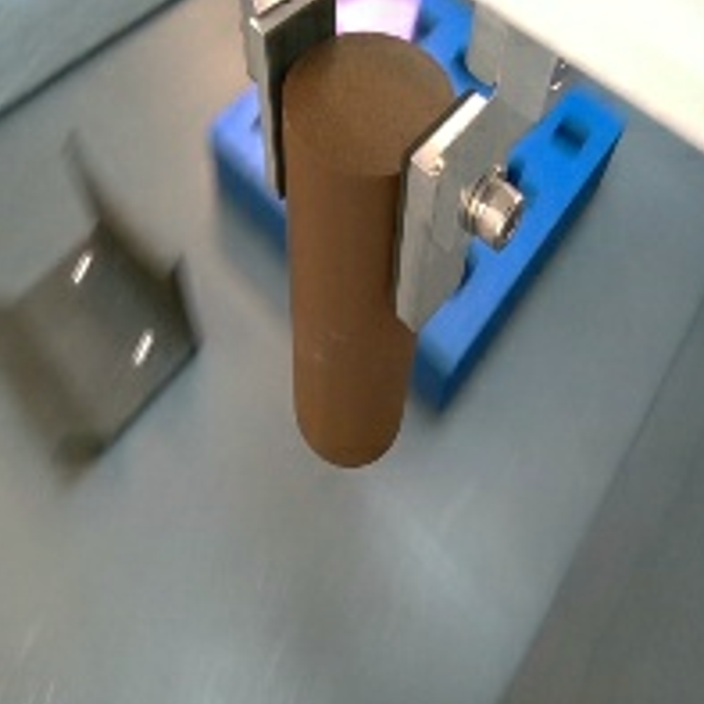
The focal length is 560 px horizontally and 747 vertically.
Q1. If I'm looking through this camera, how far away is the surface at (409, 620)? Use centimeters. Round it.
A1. 32 cm

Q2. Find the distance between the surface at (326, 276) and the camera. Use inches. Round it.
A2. 5 in

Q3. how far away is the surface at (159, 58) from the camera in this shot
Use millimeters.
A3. 514 mm

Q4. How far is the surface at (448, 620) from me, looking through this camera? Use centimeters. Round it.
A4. 33 cm

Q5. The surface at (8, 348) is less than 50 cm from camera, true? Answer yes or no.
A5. yes

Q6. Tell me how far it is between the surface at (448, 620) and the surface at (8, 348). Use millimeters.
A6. 301 mm

